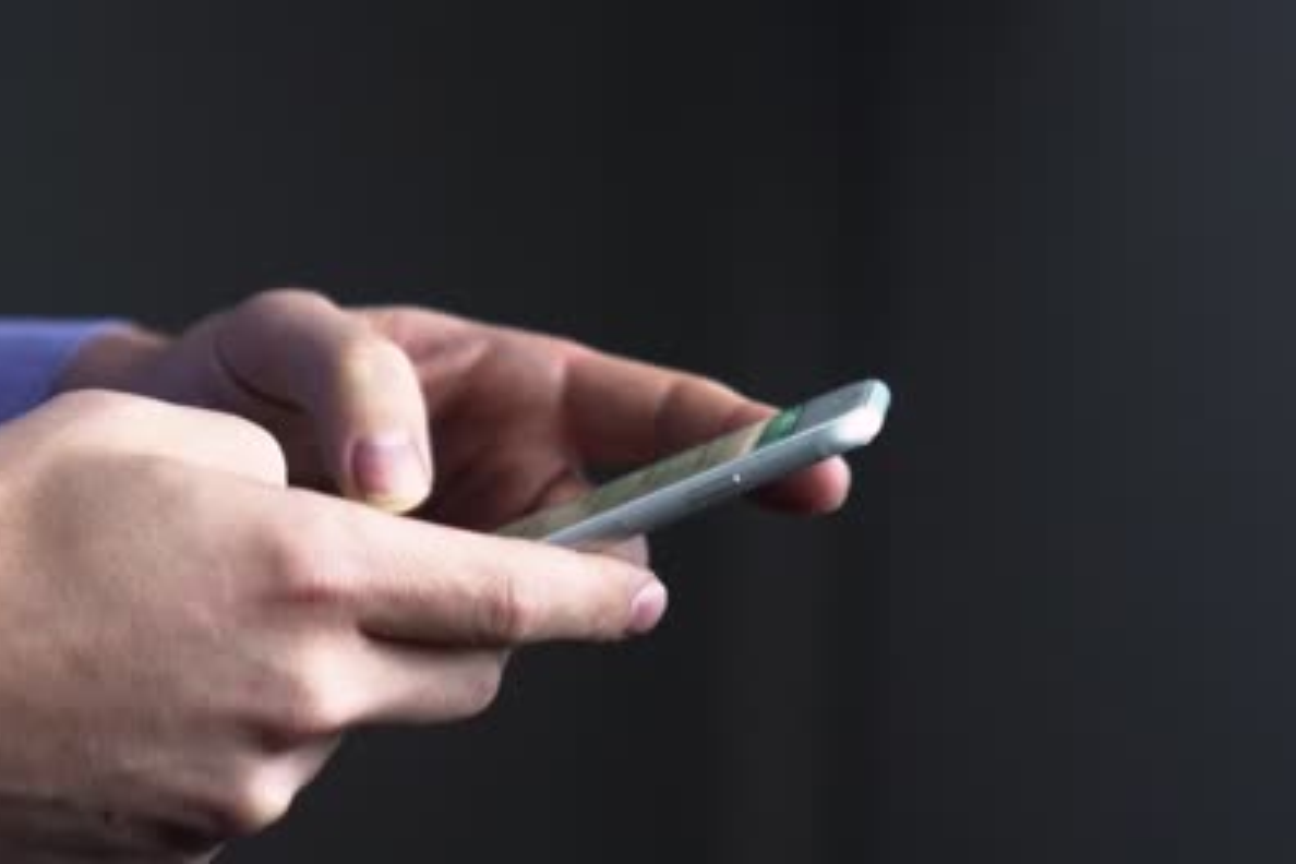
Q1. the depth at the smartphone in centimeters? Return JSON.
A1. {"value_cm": 72.7}

